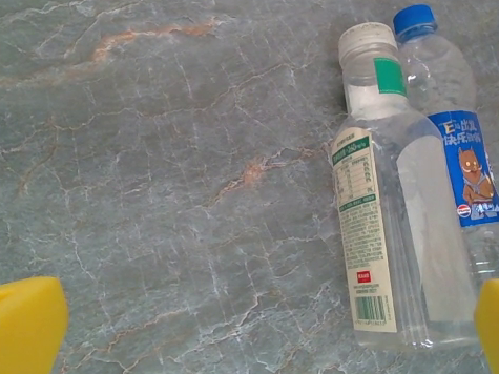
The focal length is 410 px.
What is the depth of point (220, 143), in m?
0.252
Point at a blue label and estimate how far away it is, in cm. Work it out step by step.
Location: (476, 196)
Opposite edges: (451, 111), (484, 223)
Span in pixels = sqrt((484 - 451)^2 + (223 - 111)^2) = 117 px
True span: about 7.6 cm
Distance = focal length * true span / span in pixels = 410 * 7.6 / 117 = 26.6 cm
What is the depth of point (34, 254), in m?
0.191
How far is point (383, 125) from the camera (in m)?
0.244
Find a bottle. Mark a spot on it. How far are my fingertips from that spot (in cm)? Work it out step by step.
Where the fingertips would meet: at (270, 297), depth: about 9.4 cm
Bottle: at (407, 256), depth: about 21.6 cm
Ahead = object depth - fingertip depth = 21.6 - 9.4 = 12.2 cm
Right of the fingertips: about 7.3 cm
Down from the fingertips: about 2.4 cm
Straight-line distance = sqrt(ahead^2 + right^2 + down^2) = sqrt(12.2^2 + 7.3^2 + 2.4^2) = 14.4 cm
